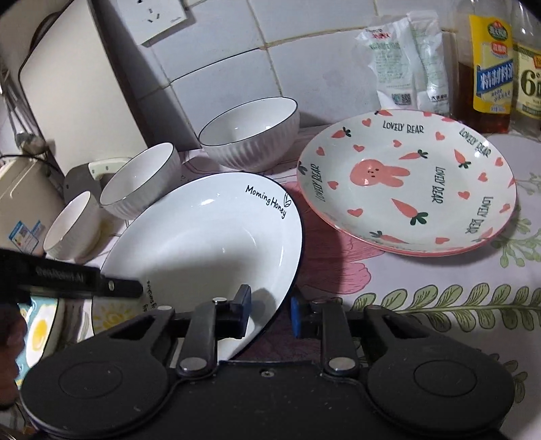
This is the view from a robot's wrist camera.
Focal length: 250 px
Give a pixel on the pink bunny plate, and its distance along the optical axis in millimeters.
(405, 182), 203 mm
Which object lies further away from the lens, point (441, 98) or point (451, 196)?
Point (441, 98) is more distant.
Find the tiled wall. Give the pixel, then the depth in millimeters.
(236, 67), 286 mm
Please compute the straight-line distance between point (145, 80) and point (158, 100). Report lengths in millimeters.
roughly 41 mm
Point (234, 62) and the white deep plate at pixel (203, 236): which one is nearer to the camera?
The white deep plate at pixel (203, 236) is closest.
